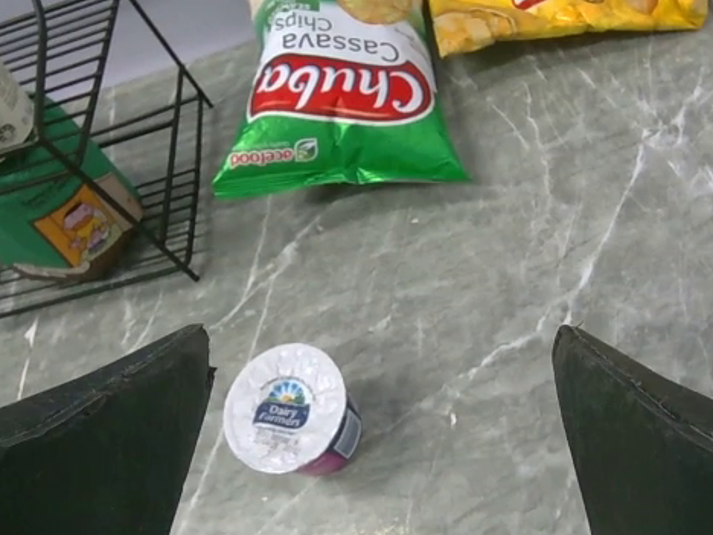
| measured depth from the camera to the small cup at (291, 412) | 33.6 cm |
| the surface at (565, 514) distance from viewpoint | 32.1 cm |
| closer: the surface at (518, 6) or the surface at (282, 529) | The surface at (282, 529) |
